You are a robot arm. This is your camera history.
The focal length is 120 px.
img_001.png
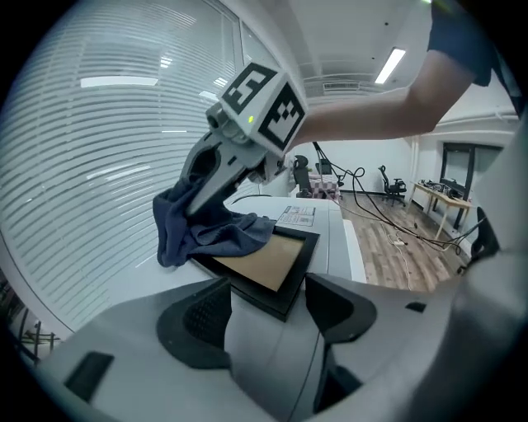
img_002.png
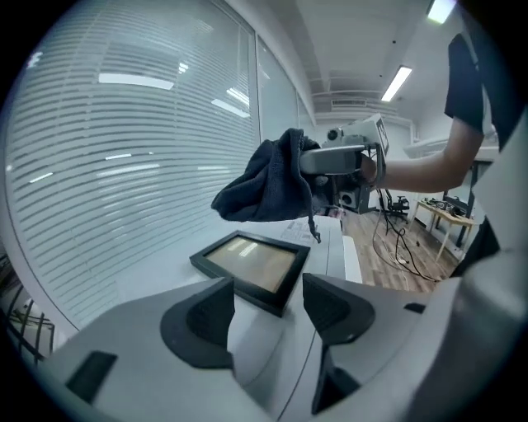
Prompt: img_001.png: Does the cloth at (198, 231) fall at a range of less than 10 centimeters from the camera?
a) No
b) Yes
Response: a) No

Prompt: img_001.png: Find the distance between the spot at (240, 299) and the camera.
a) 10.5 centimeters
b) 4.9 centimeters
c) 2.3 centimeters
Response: a) 10.5 centimeters

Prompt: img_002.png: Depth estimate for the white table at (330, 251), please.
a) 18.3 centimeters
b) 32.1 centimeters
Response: a) 18.3 centimeters

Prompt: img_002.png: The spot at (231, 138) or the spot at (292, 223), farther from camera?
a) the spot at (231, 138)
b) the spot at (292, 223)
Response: a) the spot at (231, 138)

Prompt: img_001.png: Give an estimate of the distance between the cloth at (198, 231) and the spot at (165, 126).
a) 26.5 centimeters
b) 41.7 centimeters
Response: b) 41.7 centimeters

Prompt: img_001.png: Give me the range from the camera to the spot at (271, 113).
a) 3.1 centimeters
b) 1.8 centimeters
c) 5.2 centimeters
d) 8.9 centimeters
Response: d) 8.9 centimeters

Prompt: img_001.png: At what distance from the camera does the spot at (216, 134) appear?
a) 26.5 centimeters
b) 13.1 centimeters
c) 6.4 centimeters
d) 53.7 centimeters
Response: b) 13.1 centimeters

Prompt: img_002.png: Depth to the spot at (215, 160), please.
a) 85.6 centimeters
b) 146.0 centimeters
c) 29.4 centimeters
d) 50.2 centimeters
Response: d) 50.2 centimeters

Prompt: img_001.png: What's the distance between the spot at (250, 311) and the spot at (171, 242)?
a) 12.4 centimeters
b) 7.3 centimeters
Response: a) 12.4 centimeters

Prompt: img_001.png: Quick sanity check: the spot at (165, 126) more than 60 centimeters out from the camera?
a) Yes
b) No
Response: b) No

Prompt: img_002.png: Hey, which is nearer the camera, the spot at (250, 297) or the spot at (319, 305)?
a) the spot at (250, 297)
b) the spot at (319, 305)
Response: b) the spot at (319, 305)

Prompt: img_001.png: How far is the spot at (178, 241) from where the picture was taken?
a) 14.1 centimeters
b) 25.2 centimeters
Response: a) 14.1 centimeters

